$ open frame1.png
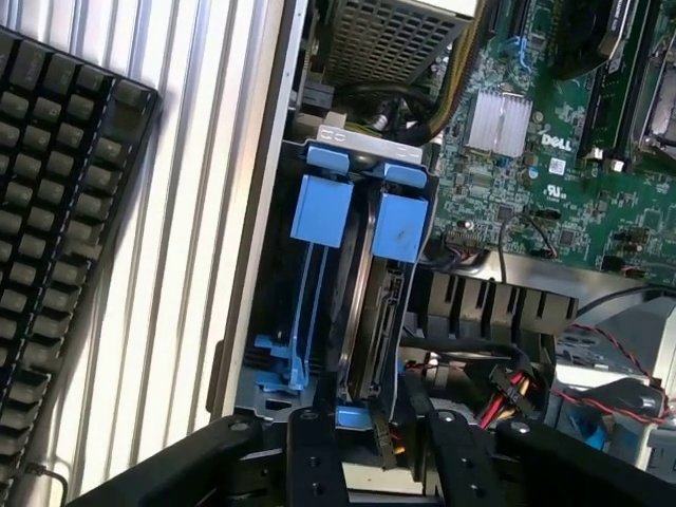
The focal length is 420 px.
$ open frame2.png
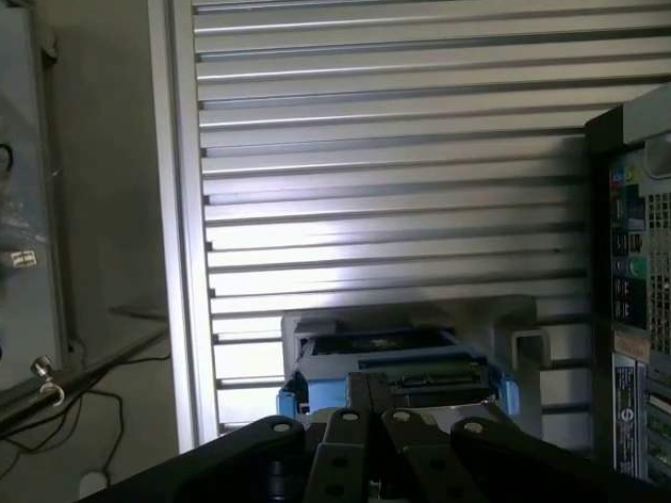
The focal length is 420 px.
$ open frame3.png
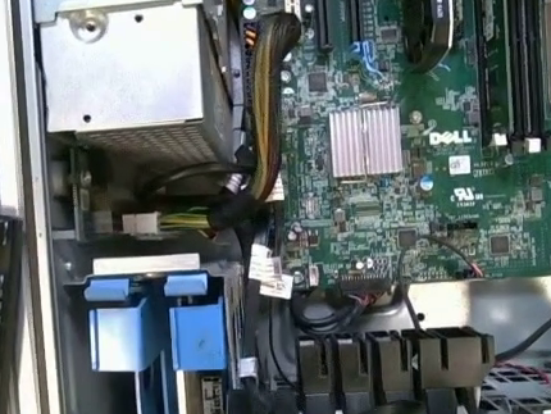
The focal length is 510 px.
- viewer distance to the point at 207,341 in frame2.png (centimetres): 36.0
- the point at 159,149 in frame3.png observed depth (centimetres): 24.6
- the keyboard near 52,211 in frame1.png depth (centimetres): 27.3
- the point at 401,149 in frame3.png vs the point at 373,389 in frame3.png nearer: point at 373,389 in frame3.png
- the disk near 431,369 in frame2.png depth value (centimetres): 22.2
